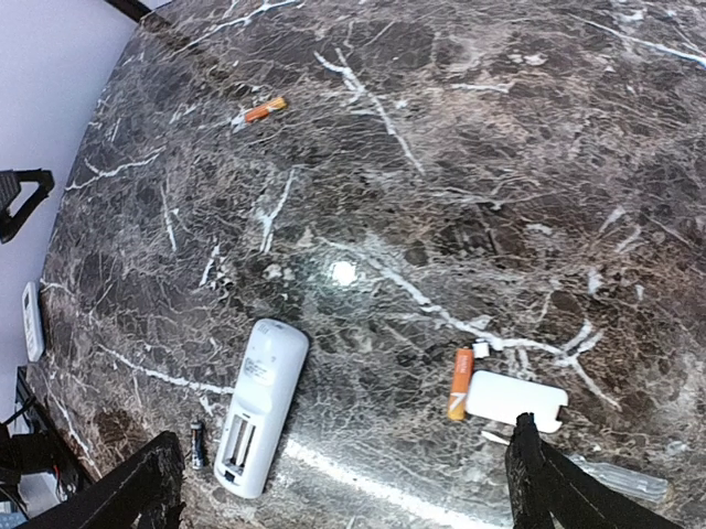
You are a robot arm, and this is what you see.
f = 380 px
Prompt: Seen from the camera, which is farther off, the spot at 237,378 or the open-backed white plastic remote at pixel 261,408? Tell me briefly.
Response: the spot at 237,378

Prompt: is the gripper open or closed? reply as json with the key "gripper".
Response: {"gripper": "open"}

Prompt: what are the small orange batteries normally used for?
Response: they supply power to small electronic devices.

Prompt: How far is the spot at 221,511 from where the picture was taken? Answer in a sentence.
Response: The camera is 0.270 metres from the spot at 221,511.

Prompt: 1 metre — is the spot at 167,52 closer than that to the camera?
Response: yep

Prompt: Where along the depth axis is the small orange cylindrical battery at pixel 265,109, counting from the camera? Tell me briefly.
Response: Maybe 0.315 metres.

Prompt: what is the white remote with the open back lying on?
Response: a dark marble-patterned surface

